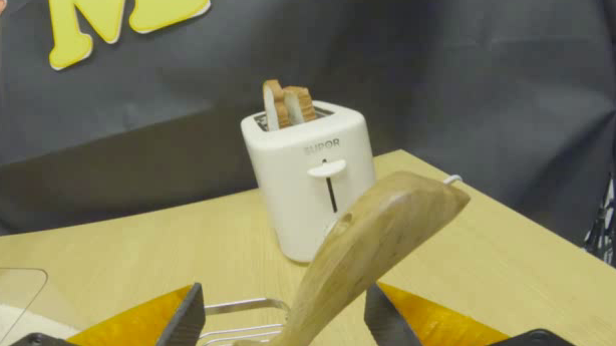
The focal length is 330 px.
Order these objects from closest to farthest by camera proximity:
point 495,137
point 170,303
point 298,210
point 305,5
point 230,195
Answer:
point 170,303
point 298,210
point 305,5
point 495,137
point 230,195

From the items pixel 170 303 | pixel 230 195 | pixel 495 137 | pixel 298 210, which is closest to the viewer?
pixel 170 303

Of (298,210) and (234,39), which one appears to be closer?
(298,210)

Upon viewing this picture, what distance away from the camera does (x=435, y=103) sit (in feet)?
1.744

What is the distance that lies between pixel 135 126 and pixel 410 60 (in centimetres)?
48.3

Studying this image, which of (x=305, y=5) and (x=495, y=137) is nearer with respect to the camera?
(x=305, y=5)

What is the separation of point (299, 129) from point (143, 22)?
1.225 feet

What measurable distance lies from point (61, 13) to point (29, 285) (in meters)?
0.565

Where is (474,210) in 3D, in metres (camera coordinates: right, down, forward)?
(0.223, 0.056, 0.401)

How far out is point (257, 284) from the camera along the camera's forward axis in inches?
13.13

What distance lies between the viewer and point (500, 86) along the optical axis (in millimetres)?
483

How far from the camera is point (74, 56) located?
1.514 ft

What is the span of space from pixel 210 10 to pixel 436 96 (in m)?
0.404

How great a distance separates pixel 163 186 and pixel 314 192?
385 millimetres

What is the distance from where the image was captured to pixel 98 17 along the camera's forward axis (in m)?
0.437

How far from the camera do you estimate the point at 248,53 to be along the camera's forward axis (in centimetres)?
47.5

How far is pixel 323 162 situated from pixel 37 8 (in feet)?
2.243

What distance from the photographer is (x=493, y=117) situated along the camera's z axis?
1.668 ft

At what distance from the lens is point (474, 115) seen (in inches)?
20.44

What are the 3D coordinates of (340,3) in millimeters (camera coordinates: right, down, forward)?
(56, -292, 442)

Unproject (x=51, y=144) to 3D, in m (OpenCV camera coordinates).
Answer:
(-0.508, -0.064, 0.512)

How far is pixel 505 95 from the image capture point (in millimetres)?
488

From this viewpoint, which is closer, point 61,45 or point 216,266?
point 216,266
